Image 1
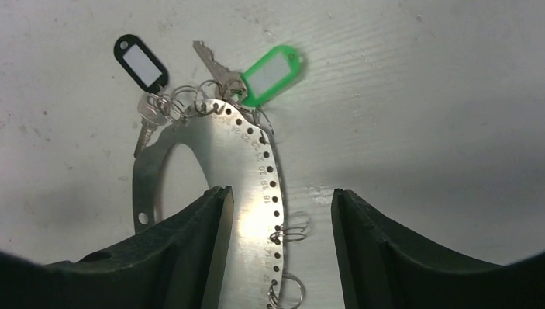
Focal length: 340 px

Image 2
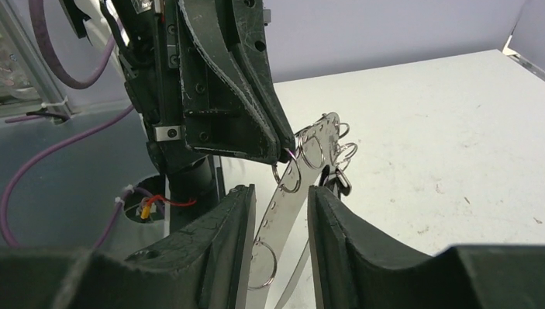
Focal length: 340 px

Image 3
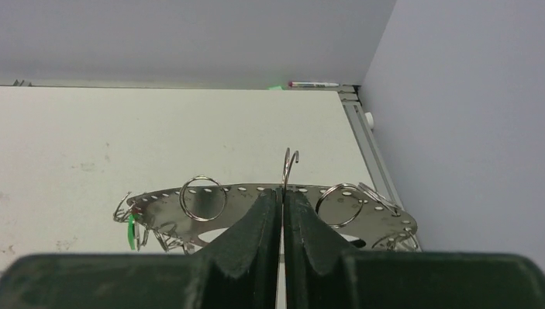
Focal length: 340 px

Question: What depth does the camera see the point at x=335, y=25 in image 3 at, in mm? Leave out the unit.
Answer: 713

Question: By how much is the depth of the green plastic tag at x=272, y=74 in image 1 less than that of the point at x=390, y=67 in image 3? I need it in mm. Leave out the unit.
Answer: 514

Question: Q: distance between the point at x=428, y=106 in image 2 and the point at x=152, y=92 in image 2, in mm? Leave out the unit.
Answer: 538

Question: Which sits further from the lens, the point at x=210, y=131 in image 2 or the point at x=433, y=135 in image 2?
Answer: point at x=433, y=135 in image 2

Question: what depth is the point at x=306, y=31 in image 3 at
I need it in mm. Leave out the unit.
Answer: 713

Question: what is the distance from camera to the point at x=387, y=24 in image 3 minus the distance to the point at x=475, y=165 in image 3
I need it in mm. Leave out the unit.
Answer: 233

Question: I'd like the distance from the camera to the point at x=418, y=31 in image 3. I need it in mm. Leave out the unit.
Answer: 617

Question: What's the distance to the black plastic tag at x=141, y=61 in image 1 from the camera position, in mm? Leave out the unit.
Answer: 238

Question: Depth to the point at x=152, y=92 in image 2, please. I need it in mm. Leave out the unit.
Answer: 308

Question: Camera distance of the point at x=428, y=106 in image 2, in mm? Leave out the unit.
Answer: 647

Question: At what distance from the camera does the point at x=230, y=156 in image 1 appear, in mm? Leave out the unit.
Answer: 227

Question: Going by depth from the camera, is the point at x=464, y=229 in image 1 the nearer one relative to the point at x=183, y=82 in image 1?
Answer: Yes.

